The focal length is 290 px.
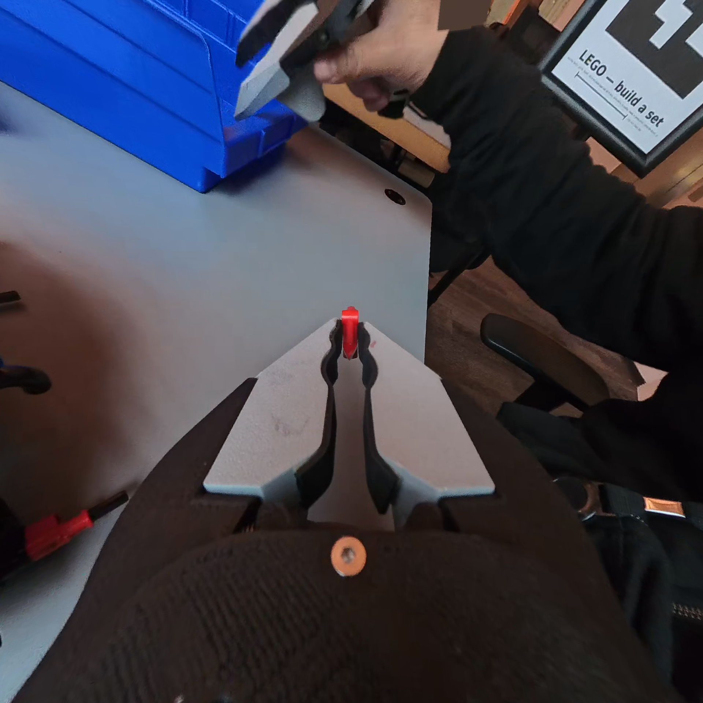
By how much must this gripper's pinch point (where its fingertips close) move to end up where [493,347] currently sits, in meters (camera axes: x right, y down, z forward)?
(0.199, 0.010, 0.262)

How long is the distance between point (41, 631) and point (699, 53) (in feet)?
2.681

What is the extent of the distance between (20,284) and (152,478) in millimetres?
162

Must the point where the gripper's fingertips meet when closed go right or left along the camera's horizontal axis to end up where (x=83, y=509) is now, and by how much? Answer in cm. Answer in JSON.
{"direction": "left", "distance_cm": 9.7}

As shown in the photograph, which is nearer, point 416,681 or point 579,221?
point 416,681

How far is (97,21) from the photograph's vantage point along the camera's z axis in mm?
173

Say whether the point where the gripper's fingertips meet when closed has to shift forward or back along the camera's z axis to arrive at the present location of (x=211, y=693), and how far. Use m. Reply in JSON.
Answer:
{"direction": "back", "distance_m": 0.115}

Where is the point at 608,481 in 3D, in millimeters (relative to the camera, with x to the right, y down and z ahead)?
(186, 94, 214)

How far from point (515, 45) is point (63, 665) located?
4.956 feet

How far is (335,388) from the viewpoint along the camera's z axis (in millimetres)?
199

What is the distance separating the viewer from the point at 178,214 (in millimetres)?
224

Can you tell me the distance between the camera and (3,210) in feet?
0.549

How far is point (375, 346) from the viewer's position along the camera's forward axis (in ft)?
0.364

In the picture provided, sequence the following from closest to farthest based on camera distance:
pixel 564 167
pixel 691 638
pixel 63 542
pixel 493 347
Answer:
1. pixel 63 542
2. pixel 691 638
3. pixel 564 167
4. pixel 493 347

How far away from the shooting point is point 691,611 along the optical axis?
15.8 centimetres

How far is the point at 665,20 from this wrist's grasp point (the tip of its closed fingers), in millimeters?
652

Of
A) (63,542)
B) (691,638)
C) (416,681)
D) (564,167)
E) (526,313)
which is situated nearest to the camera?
(416,681)

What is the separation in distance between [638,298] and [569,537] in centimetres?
33.6

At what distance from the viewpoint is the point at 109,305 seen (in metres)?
0.164

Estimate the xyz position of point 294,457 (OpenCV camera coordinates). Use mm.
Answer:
(-14, 25, 70)

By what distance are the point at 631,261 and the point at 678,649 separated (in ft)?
0.931

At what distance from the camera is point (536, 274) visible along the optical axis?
1.048 ft

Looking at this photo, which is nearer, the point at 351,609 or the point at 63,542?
the point at 351,609

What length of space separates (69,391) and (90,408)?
0.041ft

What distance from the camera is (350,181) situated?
389 millimetres

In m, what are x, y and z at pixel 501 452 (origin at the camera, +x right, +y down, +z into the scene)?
(0.037, 0.025, 0.072)

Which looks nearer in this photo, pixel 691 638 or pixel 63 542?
pixel 63 542
